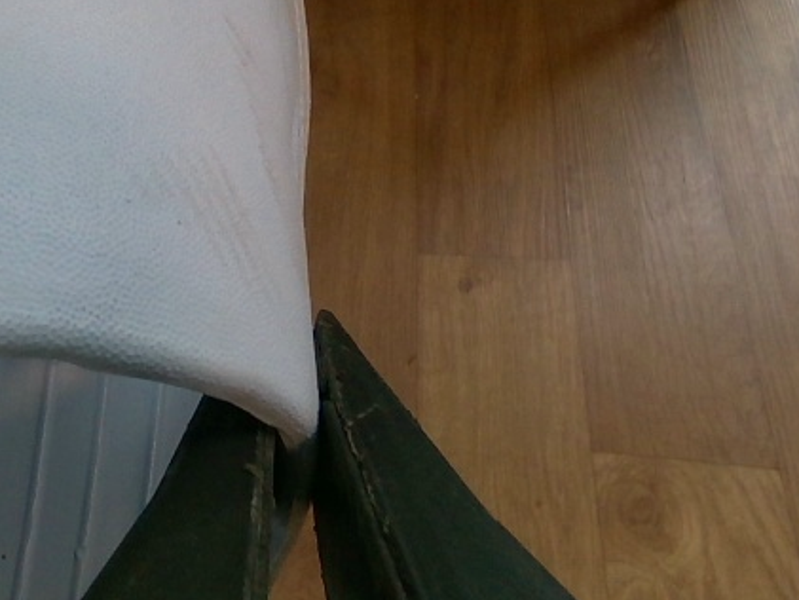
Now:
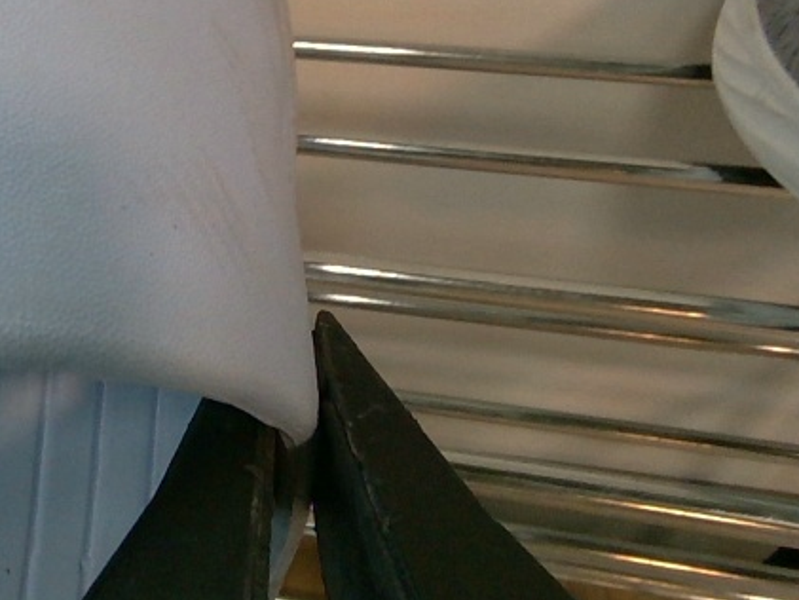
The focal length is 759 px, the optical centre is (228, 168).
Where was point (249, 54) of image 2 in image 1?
moved
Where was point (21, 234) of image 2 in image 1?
moved
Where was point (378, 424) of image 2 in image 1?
on the gripper
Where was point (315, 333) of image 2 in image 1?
on the gripper
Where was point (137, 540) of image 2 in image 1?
on the gripper
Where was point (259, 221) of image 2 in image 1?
moved
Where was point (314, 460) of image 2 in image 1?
on the gripper
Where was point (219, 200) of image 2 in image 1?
moved
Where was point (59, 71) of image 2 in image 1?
moved
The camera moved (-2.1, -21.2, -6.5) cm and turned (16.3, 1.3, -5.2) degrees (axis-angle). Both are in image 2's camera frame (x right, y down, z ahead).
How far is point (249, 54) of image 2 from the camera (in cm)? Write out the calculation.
In image 1: it moved, so can't triangulate
Estimated depth ≈ 9.2 cm
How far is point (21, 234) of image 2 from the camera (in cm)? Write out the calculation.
In image 1: it moved, so can't triangulate
Estimated depth ≈ 6.2 cm
